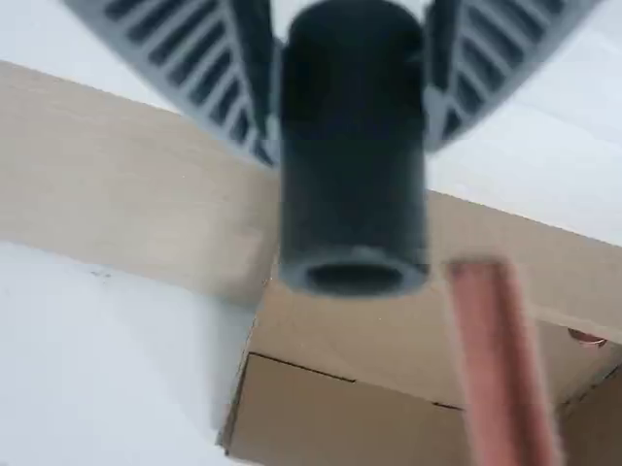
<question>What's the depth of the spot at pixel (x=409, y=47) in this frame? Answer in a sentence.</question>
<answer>Relative to the camera, the spot at pixel (x=409, y=47) sits at a depth of 10.9 cm.</answer>
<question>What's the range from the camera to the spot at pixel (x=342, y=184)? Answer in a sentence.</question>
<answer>Measured from the camera, the spot at pixel (x=342, y=184) is 10.2 cm away.</answer>
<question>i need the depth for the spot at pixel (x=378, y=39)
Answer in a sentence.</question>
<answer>The scene depth at the spot at pixel (x=378, y=39) is 10.7 cm.</answer>
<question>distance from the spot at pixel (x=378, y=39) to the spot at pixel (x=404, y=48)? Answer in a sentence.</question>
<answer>The vector from the spot at pixel (x=378, y=39) to the spot at pixel (x=404, y=48) has a length of 0.7 cm.</answer>
